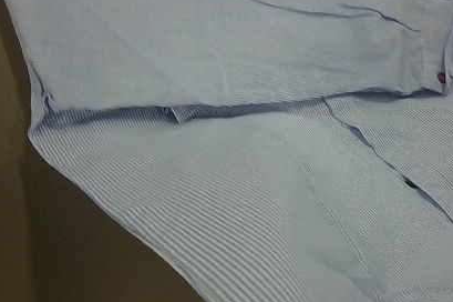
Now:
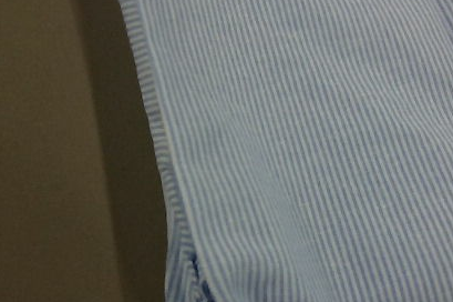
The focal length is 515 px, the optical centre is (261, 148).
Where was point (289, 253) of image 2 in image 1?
[82, 94]
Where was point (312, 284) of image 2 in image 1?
[93, 105]
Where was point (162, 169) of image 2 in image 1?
[27, 62]
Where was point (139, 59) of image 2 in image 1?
[13, 14]
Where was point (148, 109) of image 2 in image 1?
[19, 37]
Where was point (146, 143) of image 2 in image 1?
[20, 51]
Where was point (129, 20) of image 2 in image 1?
out of view
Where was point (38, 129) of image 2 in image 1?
out of view
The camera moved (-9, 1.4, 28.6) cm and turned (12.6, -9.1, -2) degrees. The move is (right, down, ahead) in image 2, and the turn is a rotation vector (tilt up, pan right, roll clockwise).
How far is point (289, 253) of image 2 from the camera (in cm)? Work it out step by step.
Same point in image 1: (82, 94)
Lens distortion: small
Corrected for the turn = (82, 94) rotated by (-12.6, 9.1, 2) degrees = (170, 203)
Parallax in x = 170 - 289 = -119 px
Pixels from centre = 170 - 261 = -91 px
Depth = (focal length * move right - pixels from centre * move ahead) / parallax = (515 * (-9) - (-91) * 28.6) / (-119) = (-4635 - (-2602.6)) / (-119) = -2032.4 / (-119) = 17.1 cm
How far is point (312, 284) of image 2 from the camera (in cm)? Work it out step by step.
Same point in image 1: (93, 105)
Lens distortion: small
Corrected for the turn = (93, 105) rotated by (-12.6, 9.1, 2) degrees = (179, 214)
Parallax in x = 179 - 312 = -133 px
Pixels from centre = 179 - 261 = -82 px
Depth = (focal length * move right - pixels from centre * move ahead) / parallax = (515 * (-9) - (-82) * 28.6) / (-133) = (-4635 - (-2345.2)) / (-133) = -2289.8 / (-133) = 17.2 cm
